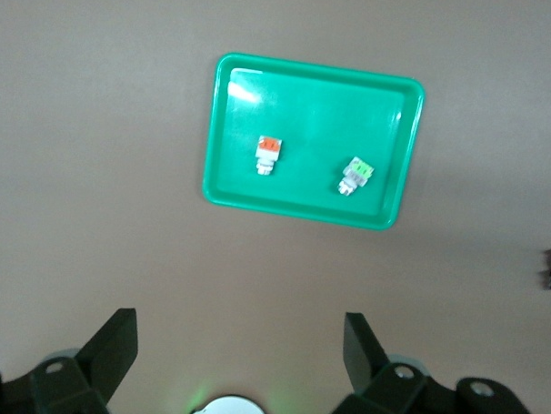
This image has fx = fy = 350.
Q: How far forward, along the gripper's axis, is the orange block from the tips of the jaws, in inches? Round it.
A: 17 inches.
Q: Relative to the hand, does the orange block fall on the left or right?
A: Right.
